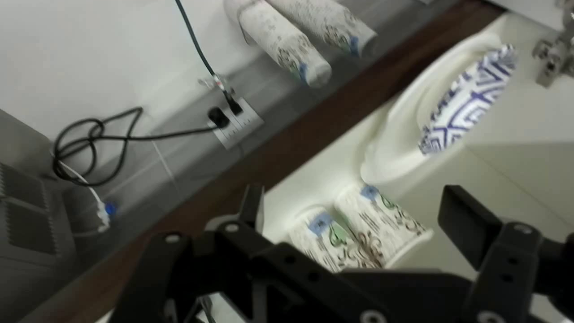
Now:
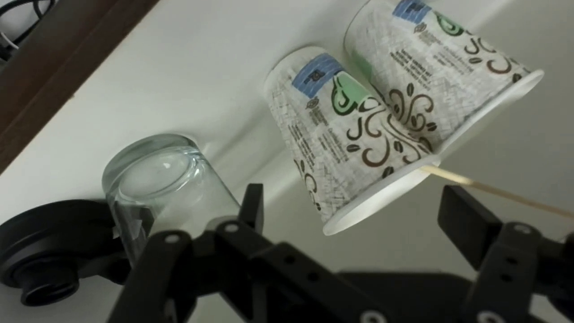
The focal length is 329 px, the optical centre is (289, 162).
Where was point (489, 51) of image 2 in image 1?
[406, 218]
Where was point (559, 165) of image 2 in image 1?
hidden
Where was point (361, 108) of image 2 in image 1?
[344, 243]
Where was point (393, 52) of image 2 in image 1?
[360, 213]
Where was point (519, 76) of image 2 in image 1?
[420, 232]
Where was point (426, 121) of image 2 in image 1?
[377, 251]
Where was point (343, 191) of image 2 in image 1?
hidden
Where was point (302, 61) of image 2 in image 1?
[312, 215]
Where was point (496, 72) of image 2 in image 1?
[409, 230]
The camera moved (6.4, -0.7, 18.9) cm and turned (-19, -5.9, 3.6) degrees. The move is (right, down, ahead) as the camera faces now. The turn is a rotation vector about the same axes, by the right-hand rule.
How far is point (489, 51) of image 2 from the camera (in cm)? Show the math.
Match in image 1: (406, 218)
Lens distortion: small
With the camera's turn undone = (406, 218) rotated by (19, 5.9, -3.6) degrees = (446, 99)
Parallax in y = 99 - 51 = 48 px
Pixels from centre = 99 - 162 = -63 px
Depth = (focal length × move down - pixels from centre × move ahead) / parallax = (329 × (-0.7) - (-63) × 18.9) / 48 = (-230.3 - (-1190.7)) / 48 = 960.4 / 48 = 20.0 cm
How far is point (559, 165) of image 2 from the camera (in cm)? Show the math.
Match in image 1: hidden, so can't triangulate
Depth ≈ 34.0 cm
